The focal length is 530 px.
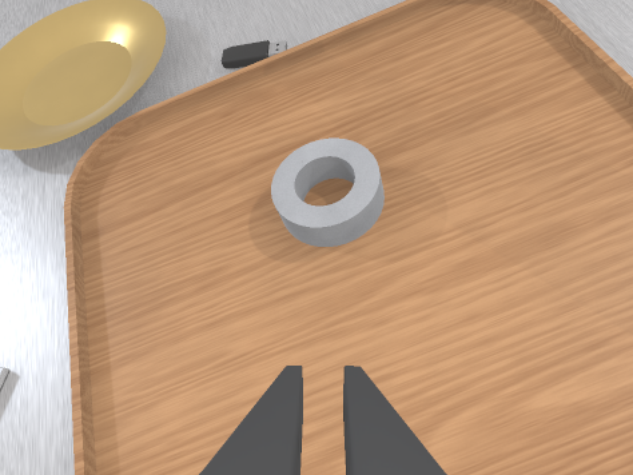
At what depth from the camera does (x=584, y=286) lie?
23.1cm

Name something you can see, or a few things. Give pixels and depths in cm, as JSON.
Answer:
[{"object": "tray", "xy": [458, 302], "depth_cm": 24.0}, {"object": "plug", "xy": [250, 54], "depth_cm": 36.2}, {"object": "plate", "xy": [66, 72], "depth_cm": 41.0}]

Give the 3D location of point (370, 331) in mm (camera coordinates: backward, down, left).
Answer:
(-242, 43, -25)

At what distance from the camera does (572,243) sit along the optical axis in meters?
0.242

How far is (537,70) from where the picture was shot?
302 millimetres

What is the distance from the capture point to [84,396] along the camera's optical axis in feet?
0.825

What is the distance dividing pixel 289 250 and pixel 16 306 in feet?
0.538

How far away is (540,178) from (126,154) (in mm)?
252

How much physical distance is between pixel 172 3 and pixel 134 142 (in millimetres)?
155

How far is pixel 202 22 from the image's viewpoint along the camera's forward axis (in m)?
0.411

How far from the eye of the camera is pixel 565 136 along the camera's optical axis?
274 mm

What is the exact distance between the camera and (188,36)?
0.404 meters

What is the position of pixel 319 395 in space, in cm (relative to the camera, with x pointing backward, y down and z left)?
(-23.2, 7.0, -0.1)

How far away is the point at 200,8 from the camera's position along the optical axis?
42.1cm
